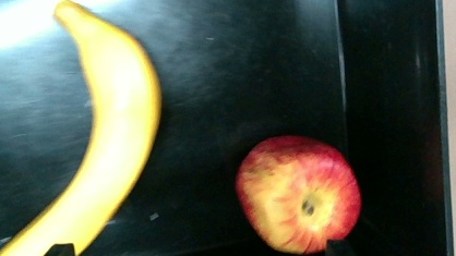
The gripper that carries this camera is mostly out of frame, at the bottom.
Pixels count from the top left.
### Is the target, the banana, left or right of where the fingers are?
left

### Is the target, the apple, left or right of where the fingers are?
right

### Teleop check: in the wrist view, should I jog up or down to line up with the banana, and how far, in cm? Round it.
6 up

